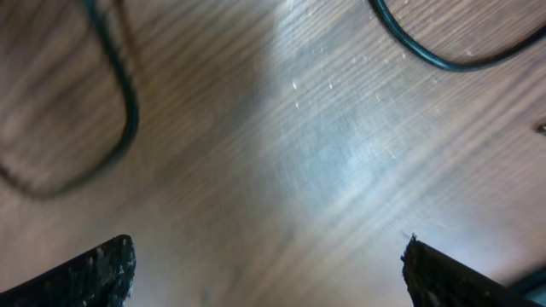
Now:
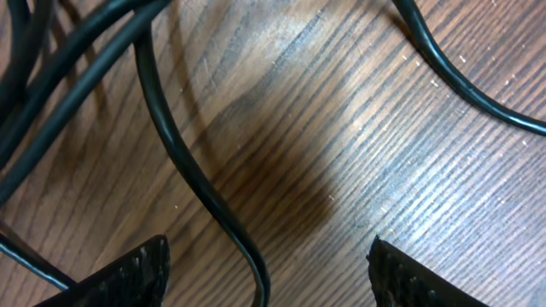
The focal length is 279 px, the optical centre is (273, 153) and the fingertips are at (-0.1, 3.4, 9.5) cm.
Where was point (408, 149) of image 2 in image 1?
[323, 38]
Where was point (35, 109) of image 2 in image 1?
out of view
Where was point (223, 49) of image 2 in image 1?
out of view
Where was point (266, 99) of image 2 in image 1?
out of view
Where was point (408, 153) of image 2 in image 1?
[323, 42]
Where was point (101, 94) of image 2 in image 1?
out of view
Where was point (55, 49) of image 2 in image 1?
out of view
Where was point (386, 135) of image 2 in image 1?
[310, 21]
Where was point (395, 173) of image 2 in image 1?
[309, 58]
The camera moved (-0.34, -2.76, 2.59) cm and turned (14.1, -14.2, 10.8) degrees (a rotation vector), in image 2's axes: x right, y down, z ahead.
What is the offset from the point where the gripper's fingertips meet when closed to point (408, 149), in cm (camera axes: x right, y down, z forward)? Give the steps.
Same point in image 1: (323, 38)
Lens distortion: small
Corrected for the turn = (323, 38) rotated by (-14.1, 14.2, -10.8) degrees = (376, 94)
Shift in y = 94 - 149 = -55 px
Pixels from centre = 94 - 153 = -59 px
Depth = (focal length * move down - pixels from centre * move ahead) / shift = (279 * (-2.76) - (-59) * 2.59) / (-55) = (-770.04 - (-152.81)) / (-55) = -617.23 / (-55) = 11.2 cm
Right of the camera = (x - centre x) * depth / focal length = (408 - 273) * 11.2 / 279 = 5.4 cm
Down from the camera = (y - centre y) * depth / focal length = (149 - 153) * 11.2 / 279 = -0.2 cm
From the fingertips = (right, down, depth) - fingertips = (5.4, -0.2, 11.2) - (-0.1, 3.4, 9.5) = (5.5, -3.6, 1.7) cm
Between the fingers? no
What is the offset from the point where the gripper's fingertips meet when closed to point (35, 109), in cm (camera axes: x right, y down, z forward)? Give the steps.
Same point in image 1: out of view, so can't triangulate
Estimated depth: about 10.6 cm
Right of the camera: about -9.2 cm
Down from the camera: about -1.7 cm
From the fingertips = (right, down, depth) - fingertips = (-9.2, -1.7, 10.6) - (-0.1, 3.4, 9.5) = (-9.1, -5.1, 1.1) cm
Between the fingers? no
